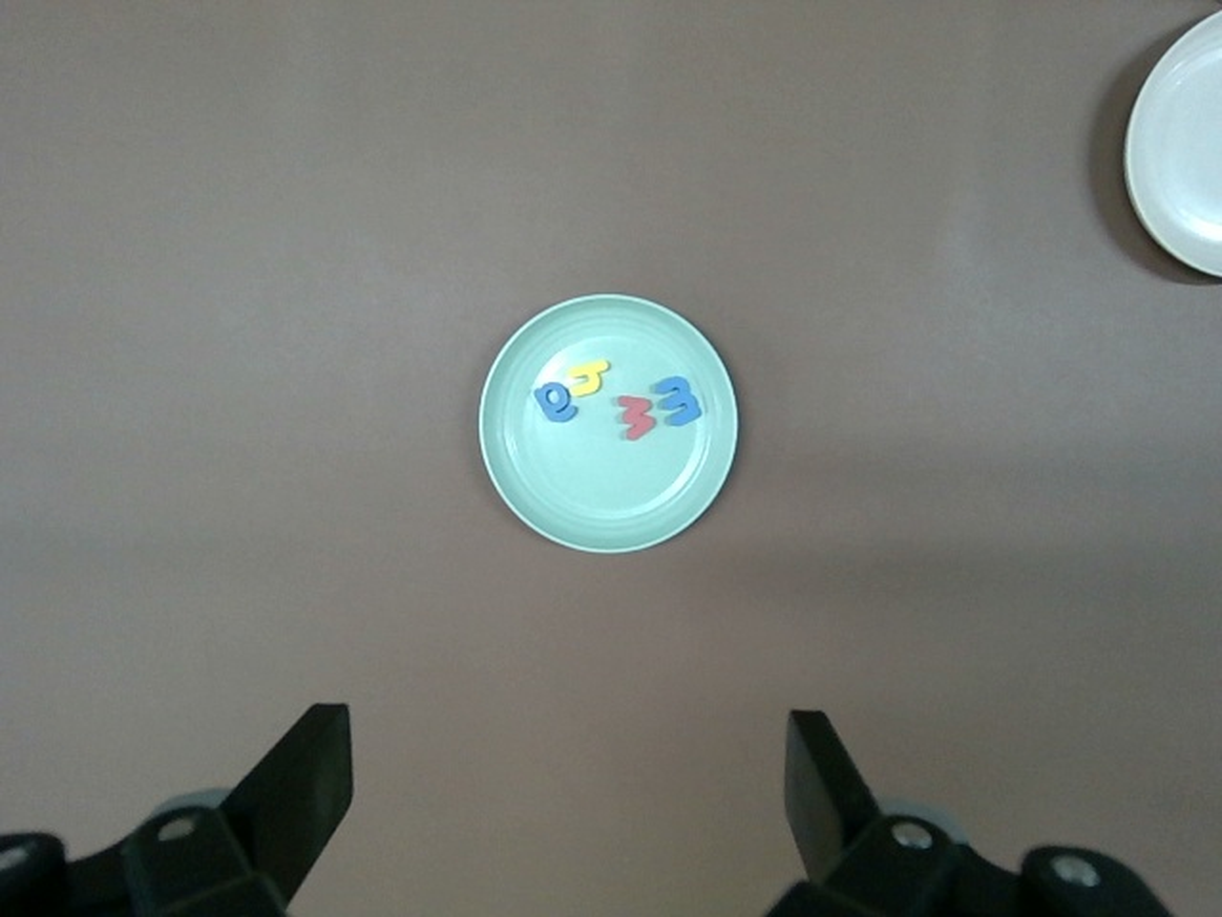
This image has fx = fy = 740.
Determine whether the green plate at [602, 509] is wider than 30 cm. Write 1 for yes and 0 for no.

0

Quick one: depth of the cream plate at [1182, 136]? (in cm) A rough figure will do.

55 cm.

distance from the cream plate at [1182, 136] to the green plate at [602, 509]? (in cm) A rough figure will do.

52 cm.

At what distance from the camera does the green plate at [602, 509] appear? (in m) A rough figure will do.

0.59 m.

